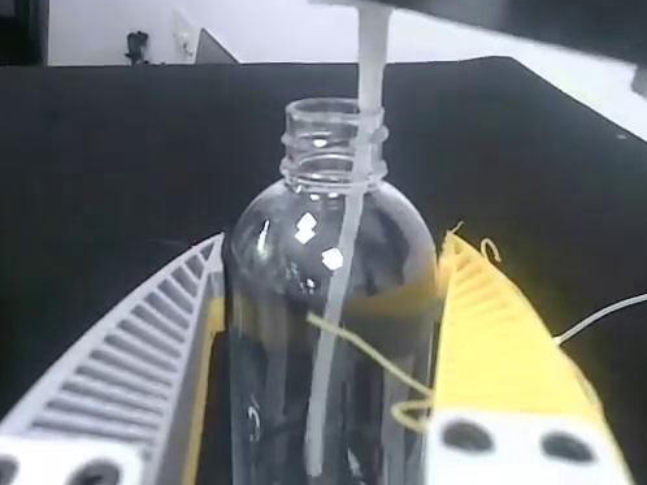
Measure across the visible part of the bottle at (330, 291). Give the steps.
Actual size ≈ 4.2 cm
Opposite edges: (230, 291), (437, 291)
Size in the image = 437 − 230 = 207 px
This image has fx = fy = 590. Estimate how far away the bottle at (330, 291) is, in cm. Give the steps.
Depth = focal length × actual size / size in the image = 590 × 4.2 / 207 = 12.0 cm
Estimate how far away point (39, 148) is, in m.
0.40
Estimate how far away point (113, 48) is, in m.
1.53
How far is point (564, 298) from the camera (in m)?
0.41
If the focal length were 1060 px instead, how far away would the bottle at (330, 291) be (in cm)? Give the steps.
Depth = focal length × actual size / size in the image = 1060 × 4.2 / 207 = 21.5 cm
